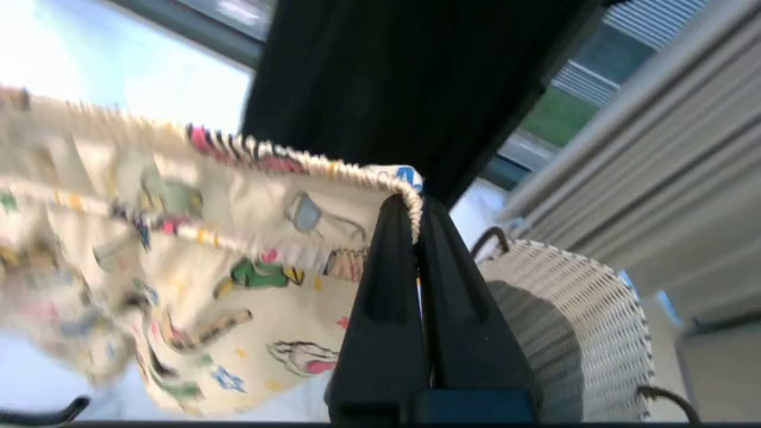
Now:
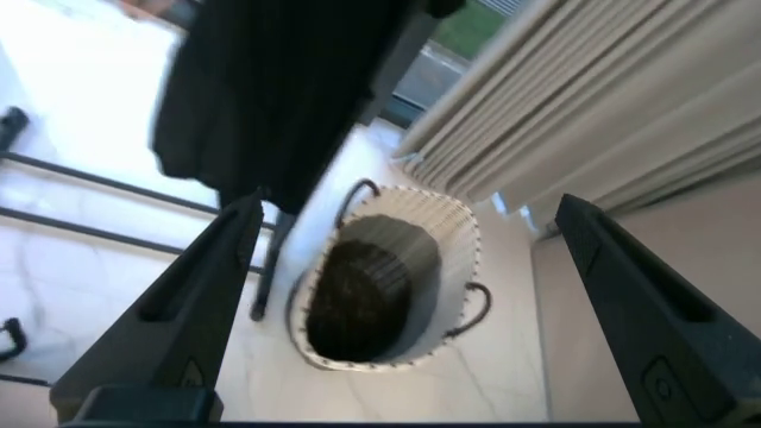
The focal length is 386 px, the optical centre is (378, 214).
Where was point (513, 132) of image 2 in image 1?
[657, 192]
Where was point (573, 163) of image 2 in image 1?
[741, 235]
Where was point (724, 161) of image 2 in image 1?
out of view
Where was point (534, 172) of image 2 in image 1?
[681, 247]
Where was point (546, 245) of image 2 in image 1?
[698, 343]
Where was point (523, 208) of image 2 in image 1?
[660, 293]
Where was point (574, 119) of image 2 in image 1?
[751, 173]
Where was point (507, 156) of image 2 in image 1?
[646, 223]
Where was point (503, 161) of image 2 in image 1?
[641, 229]
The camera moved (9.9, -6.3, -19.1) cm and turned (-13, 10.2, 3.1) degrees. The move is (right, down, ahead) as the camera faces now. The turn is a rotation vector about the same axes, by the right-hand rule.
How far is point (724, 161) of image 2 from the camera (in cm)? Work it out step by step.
Match in image 1: out of view, so can't triangulate
Depth by eye ≈ 128.3 cm
